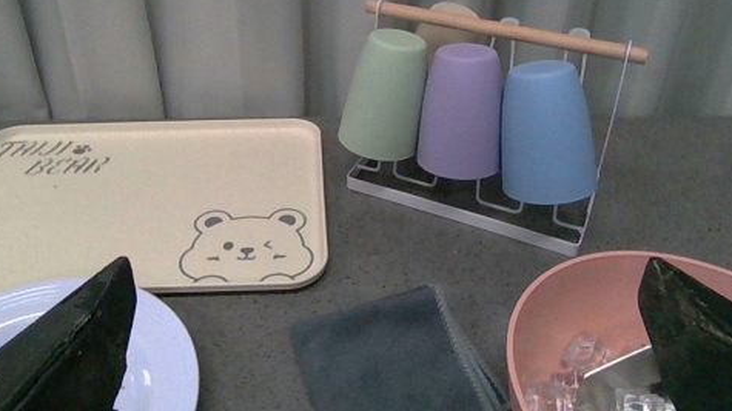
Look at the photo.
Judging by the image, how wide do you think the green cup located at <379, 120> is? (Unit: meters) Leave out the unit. 0.069
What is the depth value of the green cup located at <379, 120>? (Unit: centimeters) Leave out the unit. 56.9
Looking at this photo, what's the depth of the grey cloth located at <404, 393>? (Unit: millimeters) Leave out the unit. 413
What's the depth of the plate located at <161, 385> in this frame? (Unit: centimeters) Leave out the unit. 39.7
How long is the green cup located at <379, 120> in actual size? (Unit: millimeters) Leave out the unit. 124
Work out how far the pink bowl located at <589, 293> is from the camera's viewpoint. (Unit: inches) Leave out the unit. 15.8
